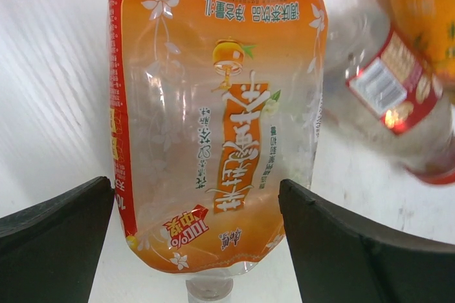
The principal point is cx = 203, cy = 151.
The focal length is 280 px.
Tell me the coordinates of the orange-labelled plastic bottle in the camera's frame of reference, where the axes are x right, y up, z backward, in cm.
0.5, 1.3, -12.5
